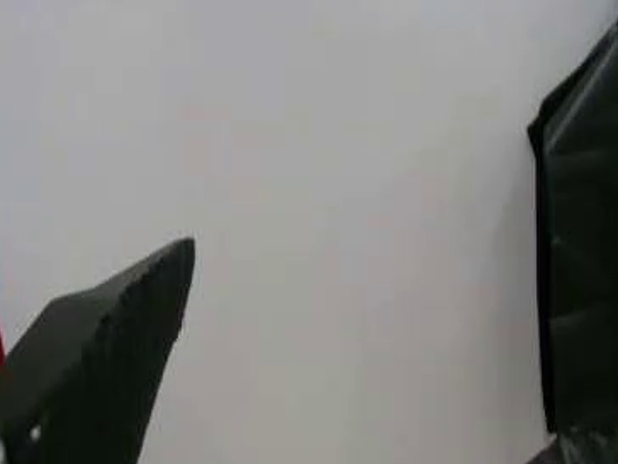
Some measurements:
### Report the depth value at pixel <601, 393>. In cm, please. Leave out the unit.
54.9

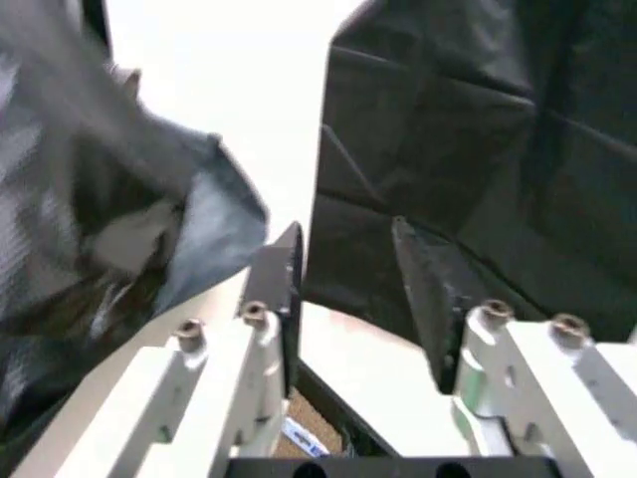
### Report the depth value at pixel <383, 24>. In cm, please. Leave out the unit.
28.7

